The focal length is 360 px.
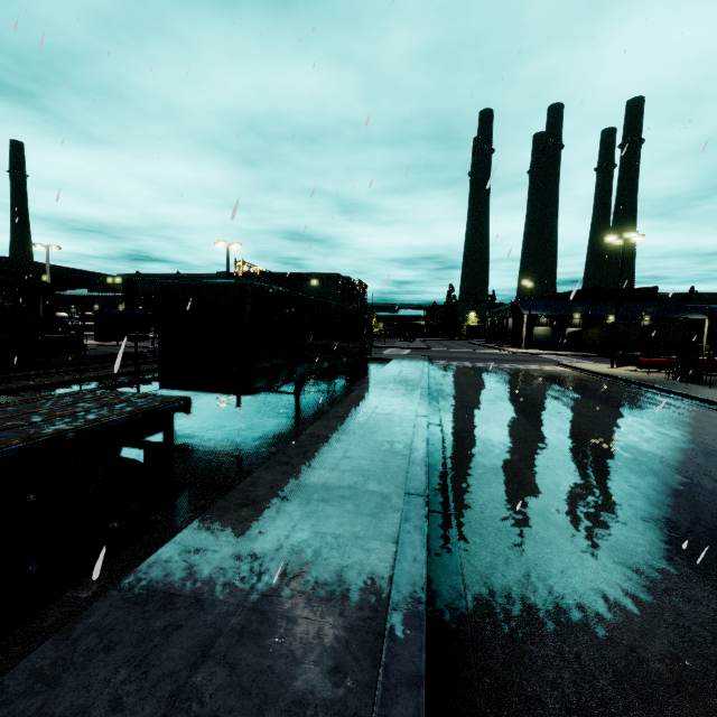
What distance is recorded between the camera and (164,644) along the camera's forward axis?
2734 millimetres

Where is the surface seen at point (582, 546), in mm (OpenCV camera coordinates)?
(2898, 2433, 4648)

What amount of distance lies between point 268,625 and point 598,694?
261 centimetres

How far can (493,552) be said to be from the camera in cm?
445

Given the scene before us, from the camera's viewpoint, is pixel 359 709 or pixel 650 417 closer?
pixel 359 709

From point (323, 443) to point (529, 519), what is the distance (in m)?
4.05

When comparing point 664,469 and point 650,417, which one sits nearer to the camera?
point 664,469

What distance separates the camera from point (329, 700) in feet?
7.76

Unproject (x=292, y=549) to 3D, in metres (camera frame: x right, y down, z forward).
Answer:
(-0.72, 2.11, 3.95)

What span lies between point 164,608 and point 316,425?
5.95 m

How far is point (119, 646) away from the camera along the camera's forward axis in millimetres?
2703

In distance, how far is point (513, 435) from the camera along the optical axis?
31.5 feet

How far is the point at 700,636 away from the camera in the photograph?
3291mm

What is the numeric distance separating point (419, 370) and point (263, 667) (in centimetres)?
2000

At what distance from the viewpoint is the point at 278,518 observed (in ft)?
15.0

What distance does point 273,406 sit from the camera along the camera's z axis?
13016mm

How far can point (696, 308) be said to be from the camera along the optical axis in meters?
59.5

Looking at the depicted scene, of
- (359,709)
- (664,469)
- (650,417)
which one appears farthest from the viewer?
(650,417)

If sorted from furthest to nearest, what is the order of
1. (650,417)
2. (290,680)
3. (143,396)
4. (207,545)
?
1. (650,417)
2. (143,396)
3. (207,545)
4. (290,680)

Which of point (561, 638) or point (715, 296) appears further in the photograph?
point (715, 296)

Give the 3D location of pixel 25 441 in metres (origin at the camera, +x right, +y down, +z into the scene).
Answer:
(-3.48, 0.87, 3.74)

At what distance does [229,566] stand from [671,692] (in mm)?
3859

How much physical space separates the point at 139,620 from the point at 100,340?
23.0 m
